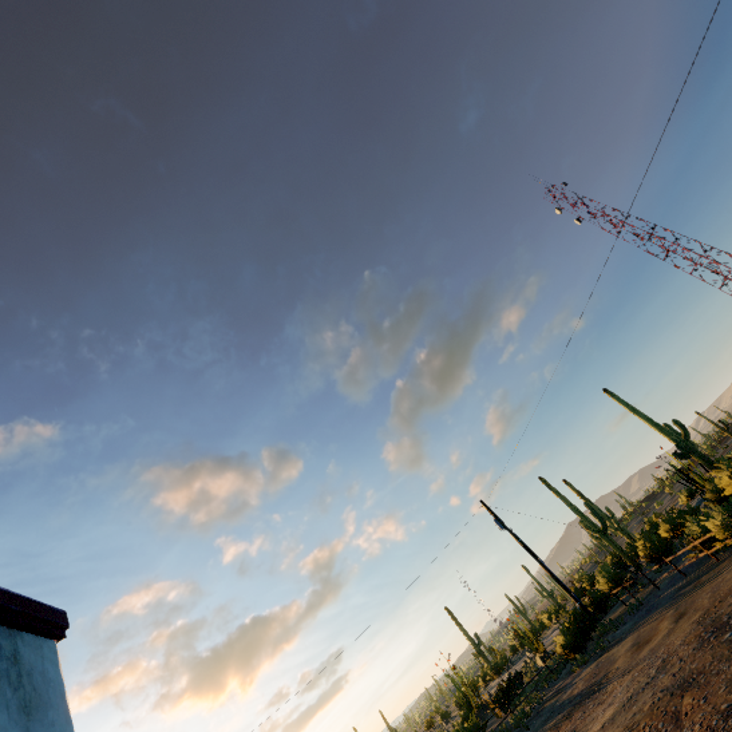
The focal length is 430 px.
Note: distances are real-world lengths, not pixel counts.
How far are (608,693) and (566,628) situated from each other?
11703 millimetres

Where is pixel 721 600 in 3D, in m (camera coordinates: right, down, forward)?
(9.26, 6.12, 10.21)

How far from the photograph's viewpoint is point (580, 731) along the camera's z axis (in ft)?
33.3

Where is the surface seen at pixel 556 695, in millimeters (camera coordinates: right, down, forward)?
(7970, 13784, 16583)

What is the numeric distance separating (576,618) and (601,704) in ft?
42.9

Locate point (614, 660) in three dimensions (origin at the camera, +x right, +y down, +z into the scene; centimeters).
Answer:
(874, 1034, 1385)

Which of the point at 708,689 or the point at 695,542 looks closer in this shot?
the point at 708,689

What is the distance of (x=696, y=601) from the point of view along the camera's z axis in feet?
39.9

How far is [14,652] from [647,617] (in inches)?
777

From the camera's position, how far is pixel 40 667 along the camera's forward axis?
3.50 metres

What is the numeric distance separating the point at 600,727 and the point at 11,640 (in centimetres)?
1145

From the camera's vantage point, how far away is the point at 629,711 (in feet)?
27.5

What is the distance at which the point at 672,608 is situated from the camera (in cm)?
1385

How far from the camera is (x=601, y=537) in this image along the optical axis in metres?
29.5

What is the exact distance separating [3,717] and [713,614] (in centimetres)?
1328

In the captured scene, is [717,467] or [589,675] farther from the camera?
[717,467]

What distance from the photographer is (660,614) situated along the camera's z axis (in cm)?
1428

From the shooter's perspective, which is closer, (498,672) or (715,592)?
(715,592)

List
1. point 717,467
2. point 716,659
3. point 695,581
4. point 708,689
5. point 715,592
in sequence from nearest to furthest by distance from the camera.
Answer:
point 708,689, point 716,659, point 715,592, point 695,581, point 717,467

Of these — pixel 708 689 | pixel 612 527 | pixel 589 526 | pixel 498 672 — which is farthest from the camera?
pixel 498 672

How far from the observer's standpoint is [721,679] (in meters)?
6.32

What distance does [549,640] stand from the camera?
39.4m

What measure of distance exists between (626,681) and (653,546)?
15392mm
